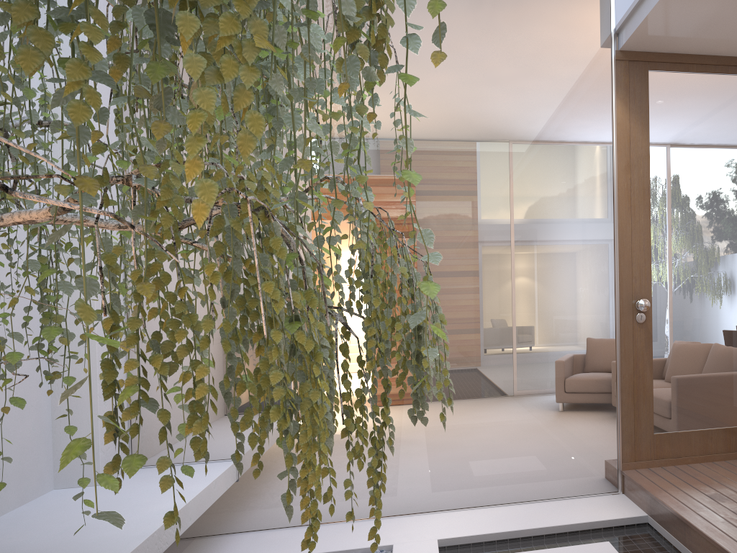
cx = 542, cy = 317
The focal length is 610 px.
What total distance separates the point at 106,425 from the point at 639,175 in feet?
10.3

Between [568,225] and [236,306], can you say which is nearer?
[236,306]

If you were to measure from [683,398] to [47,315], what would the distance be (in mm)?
3037

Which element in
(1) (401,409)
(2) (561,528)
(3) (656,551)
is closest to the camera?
(3) (656,551)

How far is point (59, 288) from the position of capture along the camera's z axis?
1.02 metres

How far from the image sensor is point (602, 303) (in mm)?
3541

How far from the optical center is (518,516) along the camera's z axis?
325 centimetres

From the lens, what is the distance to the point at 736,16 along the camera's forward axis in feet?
10.4

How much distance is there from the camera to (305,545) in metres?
1.20

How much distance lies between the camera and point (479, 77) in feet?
11.1

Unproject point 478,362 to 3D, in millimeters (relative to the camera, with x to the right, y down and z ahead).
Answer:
(-335, 253, 3396)

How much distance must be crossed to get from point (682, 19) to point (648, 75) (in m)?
0.44

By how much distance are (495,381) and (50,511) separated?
2.01 m

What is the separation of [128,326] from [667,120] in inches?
130

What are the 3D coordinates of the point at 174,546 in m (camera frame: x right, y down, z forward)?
(-1.79, 1.14, 3.01)

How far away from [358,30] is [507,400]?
9.15 ft

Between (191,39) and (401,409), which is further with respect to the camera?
(401,409)

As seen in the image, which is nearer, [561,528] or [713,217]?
[561,528]

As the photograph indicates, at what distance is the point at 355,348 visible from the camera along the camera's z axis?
3.26m

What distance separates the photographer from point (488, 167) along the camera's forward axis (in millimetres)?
3391

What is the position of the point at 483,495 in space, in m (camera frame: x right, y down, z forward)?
(-0.29, 1.00, 3.41)

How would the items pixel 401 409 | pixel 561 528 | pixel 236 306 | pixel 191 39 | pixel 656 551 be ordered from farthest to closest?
pixel 401 409 → pixel 561 528 → pixel 656 551 → pixel 236 306 → pixel 191 39

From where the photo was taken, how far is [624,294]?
3.56 m
